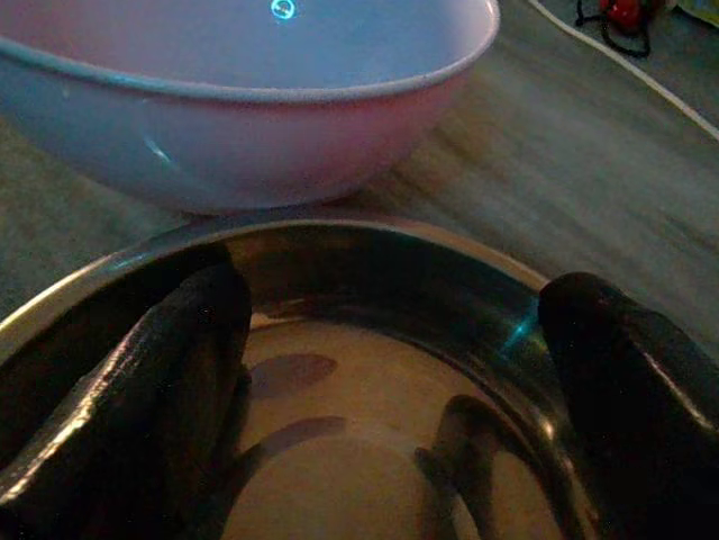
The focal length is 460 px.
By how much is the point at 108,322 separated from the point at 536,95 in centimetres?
22.9

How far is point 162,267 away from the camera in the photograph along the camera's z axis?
0.10 meters

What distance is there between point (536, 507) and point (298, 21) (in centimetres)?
18.3

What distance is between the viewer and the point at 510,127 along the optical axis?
21.2 centimetres

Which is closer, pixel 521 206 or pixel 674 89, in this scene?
pixel 521 206

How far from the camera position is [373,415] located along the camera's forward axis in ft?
0.35

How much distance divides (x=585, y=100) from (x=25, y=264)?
0.26 m

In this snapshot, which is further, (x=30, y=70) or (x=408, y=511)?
(x=408, y=511)

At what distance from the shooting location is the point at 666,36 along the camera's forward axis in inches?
12.92

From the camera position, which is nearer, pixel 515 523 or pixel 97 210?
pixel 515 523

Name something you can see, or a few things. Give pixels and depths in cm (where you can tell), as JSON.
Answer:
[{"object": "metal bowl", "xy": [371, 293], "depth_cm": 12.1}, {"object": "steel bowl", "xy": [371, 264], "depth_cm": 11.7}, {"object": "grey wood-grain bench", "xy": [562, 191], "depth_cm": 18.8}, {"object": "pale pink bowl", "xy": [248, 135], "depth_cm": 8.6}, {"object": "white cable", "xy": [665, 92]}]

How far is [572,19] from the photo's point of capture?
31.5 cm

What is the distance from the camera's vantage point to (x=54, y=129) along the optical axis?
8.8cm

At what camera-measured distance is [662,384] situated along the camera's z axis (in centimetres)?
6.2

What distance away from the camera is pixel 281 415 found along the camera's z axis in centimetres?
10.4

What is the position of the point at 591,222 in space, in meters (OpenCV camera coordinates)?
(0.091, -0.016, 0.179)

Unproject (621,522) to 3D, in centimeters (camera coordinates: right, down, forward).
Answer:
(4.1, 4.0, 7.0)

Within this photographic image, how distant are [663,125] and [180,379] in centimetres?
27.4
